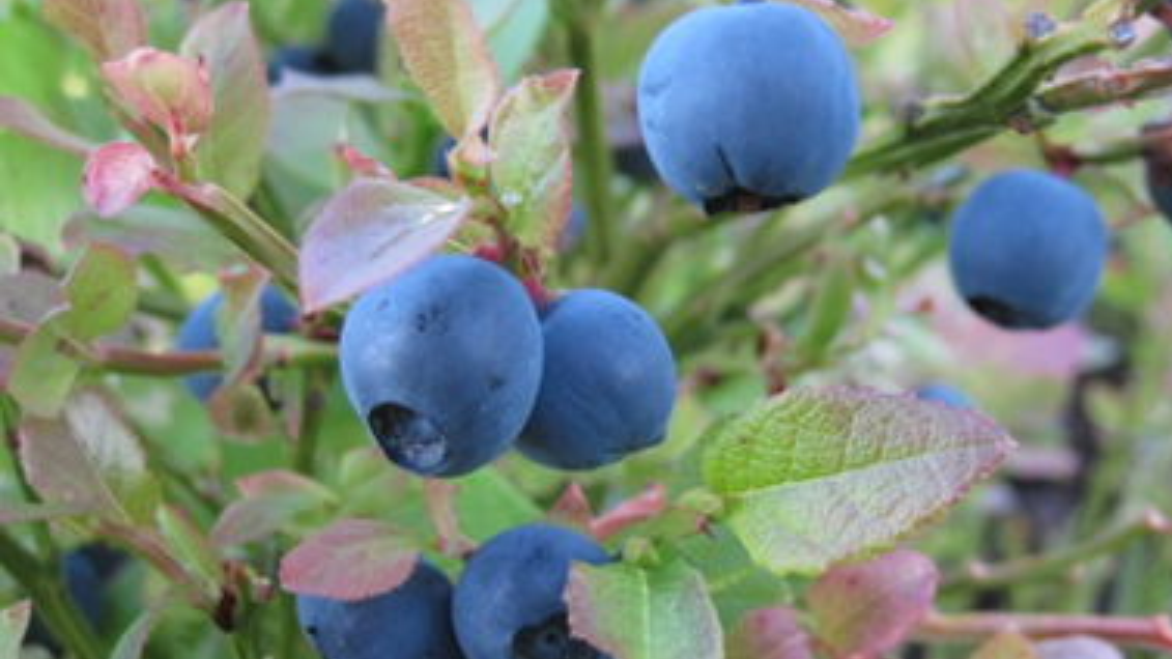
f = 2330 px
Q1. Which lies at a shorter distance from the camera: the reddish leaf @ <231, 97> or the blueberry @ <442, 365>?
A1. the blueberry

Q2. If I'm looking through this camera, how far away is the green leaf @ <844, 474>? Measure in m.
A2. approx. 0.098 metres

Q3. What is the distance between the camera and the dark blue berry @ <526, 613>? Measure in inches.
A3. approx. 4.0 inches

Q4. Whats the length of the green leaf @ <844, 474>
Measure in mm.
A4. approx. 13 millimetres

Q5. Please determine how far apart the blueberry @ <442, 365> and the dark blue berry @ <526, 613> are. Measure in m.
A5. approx. 0.015 metres

